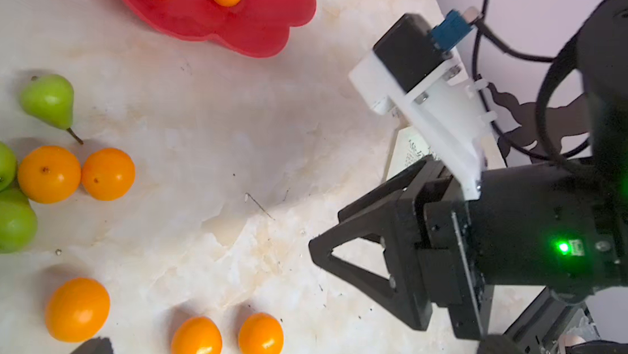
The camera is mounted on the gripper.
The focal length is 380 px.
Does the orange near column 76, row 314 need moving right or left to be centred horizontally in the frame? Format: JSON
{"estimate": "right"}
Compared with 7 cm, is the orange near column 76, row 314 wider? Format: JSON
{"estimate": false}
